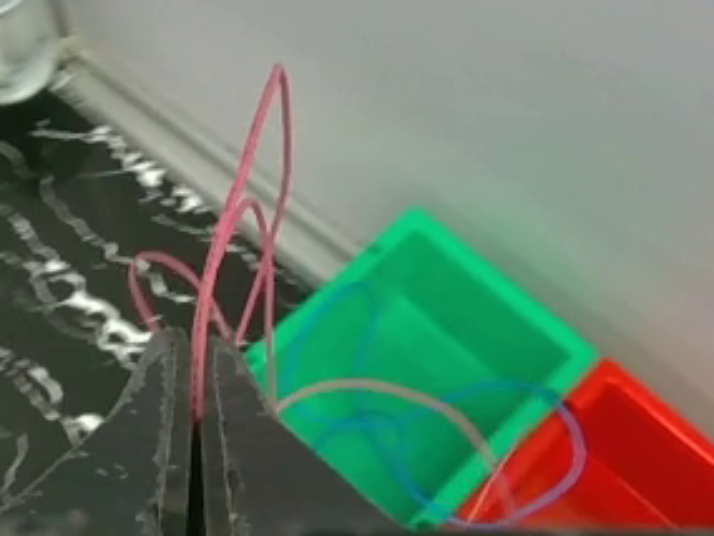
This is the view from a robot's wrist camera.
Prompt: Let me know the depth of point 687,313. Tell me briefly.
Response: About 49.5 cm.

Prompt: need distance point 531,288 to point 353,46
Tell me briefly.
Response: Roughly 16.9 cm.

Prompt: How far are point 687,313 and point 121,154 from each other? Tell me briefly.
Response: 35.1 cm or so.

Prompt: What depth does the camera see point 202,240 at? Tell me briefly.
Response: 60.4 cm, roughly.

Prompt: How far off is point 353,46 from whoever took this picture? Tell me briefly.
Response: Somewhere near 51.2 cm.

Prompt: How far from the camera would you say point 121,154 is? Tell me briefly.
Response: Depth: 63.2 cm.

Prompt: If you measured straight from point 202,240 to point 680,507 with a ruler, what would you get? Answer in a sentence.
Response: My estimate is 29.9 cm.

Prompt: Along the viewing direction, how far away is point 680,507? Tell me briefly.
Response: Roughly 51.7 cm from the viewpoint.

